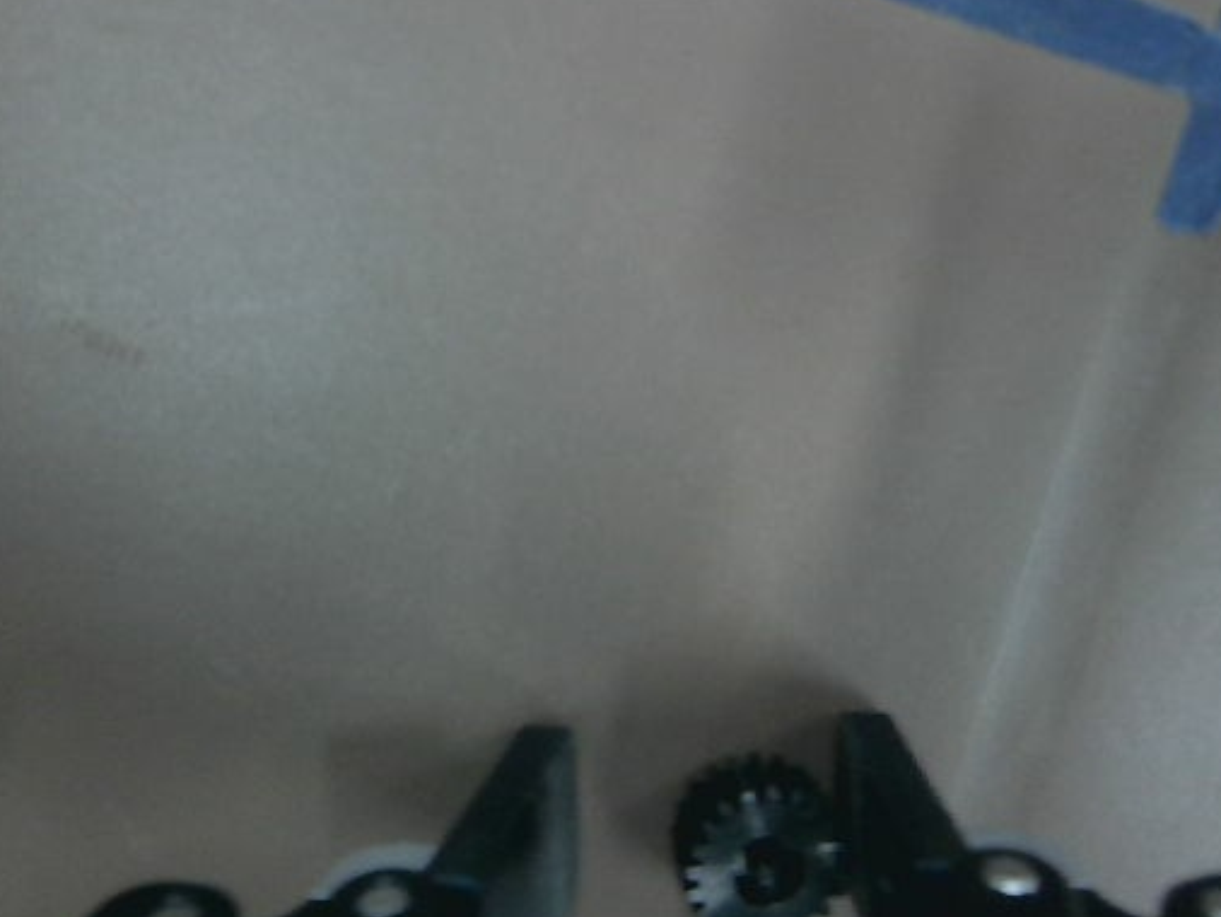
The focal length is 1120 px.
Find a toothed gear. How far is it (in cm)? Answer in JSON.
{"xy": [754, 819], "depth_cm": 14.4}
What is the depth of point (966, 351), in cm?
14.9
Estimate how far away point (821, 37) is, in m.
0.143
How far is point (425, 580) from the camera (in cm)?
14.7
